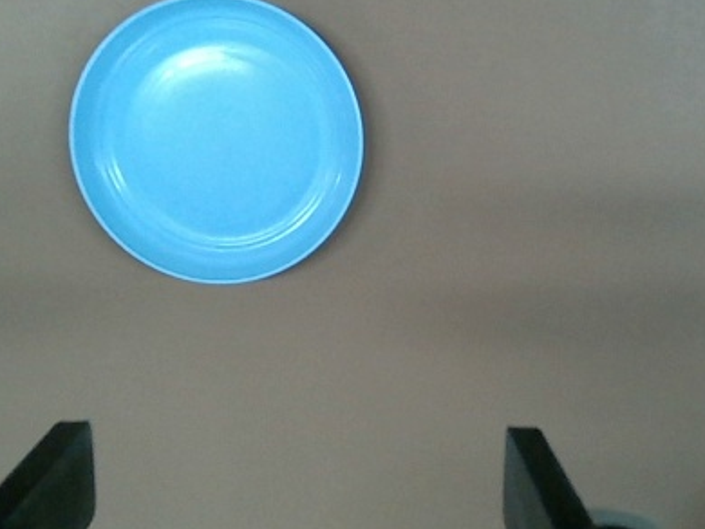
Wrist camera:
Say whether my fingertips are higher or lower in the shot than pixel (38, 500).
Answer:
higher
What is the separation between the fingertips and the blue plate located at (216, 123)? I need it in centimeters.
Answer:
35.3 cm
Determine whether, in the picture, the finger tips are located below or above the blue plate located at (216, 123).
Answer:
below
